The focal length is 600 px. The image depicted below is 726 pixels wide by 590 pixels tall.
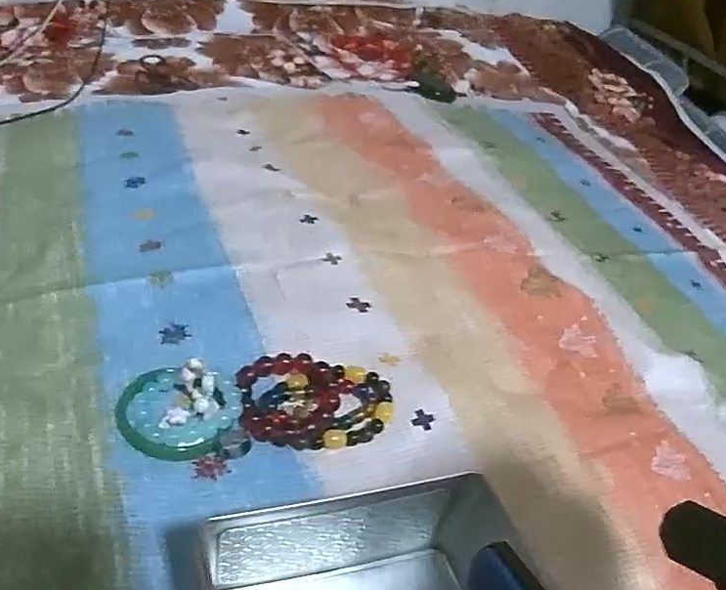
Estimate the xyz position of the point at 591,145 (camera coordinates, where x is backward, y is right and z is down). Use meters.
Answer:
(-0.958, 0.398, -0.261)

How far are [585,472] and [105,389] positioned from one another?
329 millimetres

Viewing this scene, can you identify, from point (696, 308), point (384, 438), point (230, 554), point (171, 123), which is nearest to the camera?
point (230, 554)

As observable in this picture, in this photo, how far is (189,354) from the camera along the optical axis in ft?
1.302

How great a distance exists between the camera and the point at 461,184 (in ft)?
2.267

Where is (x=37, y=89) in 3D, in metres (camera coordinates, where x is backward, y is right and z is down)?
(-0.723, -0.435, -0.308)

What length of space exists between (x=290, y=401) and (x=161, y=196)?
0.279 m

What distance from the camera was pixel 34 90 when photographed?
0.721 metres

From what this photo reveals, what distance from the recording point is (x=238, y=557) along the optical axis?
0.827ft

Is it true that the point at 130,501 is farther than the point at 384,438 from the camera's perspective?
No

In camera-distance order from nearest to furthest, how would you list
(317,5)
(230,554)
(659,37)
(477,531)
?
(230,554), (477,531), (317,5), (659,37)

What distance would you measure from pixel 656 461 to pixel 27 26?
41.63 inches

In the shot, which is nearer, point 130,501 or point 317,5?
point 130,501

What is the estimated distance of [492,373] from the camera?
1.458 feet

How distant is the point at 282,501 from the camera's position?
1.058 feet

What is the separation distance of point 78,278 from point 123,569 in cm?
25.6

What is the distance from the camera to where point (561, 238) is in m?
0.651

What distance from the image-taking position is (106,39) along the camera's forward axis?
0.862 meters

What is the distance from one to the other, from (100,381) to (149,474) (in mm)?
83

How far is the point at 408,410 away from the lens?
396 millimetres

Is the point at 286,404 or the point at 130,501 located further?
the point at 286,404

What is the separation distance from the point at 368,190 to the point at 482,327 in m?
0.216

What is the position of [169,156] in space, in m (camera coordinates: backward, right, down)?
(-0.617, -0.202, -0.154)
